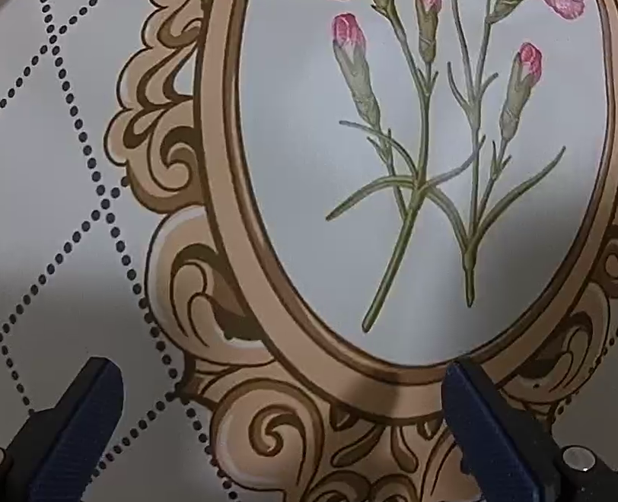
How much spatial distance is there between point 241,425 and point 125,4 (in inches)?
6.11

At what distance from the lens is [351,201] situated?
0.498 ft

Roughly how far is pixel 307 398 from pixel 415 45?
0.423 feet

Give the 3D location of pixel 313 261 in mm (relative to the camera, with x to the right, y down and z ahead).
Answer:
(1, 3, 151)

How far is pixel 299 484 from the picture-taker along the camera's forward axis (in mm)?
152

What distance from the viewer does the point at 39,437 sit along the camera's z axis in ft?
0.243

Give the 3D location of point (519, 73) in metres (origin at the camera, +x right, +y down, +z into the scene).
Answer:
(0.081, -0.066, 0.156)

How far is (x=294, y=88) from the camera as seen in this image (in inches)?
5.87

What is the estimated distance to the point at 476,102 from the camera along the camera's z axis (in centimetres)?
15.4

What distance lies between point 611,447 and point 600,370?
0.138 ft

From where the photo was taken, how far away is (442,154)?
0.505ft

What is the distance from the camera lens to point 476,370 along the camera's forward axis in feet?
0.347

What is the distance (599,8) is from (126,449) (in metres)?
0.265

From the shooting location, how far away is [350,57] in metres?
0.150

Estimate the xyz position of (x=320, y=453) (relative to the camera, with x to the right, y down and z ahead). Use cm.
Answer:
(0.5, 7.1, 15.3)

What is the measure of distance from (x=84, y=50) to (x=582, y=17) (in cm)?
20.3

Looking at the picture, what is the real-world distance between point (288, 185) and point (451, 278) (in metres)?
0.064

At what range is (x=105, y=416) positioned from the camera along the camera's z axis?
0.328 feet
